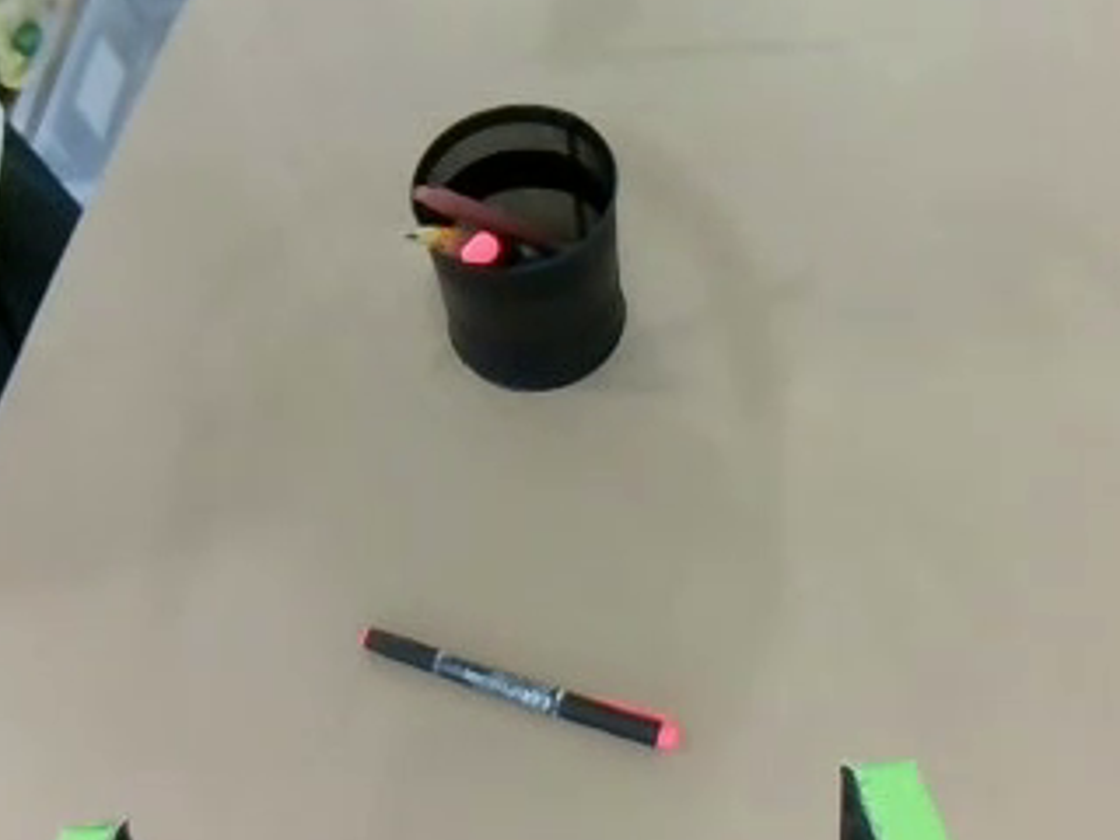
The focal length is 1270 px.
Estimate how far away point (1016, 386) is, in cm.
54.0
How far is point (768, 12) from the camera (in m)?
0.65
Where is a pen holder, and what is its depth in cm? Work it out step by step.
Position in the image: (533, 316)
Opposite edges: (498, 108), (564, 384)
Span in the image = √((564 − 498)² + (384 − 108)²) = 284 px
Real span ≈ 12.4 cm
Depth = focal length × real span / span in the image = 1270 × 12.4 / 284 = 55.5 cm
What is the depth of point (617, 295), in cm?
54.9
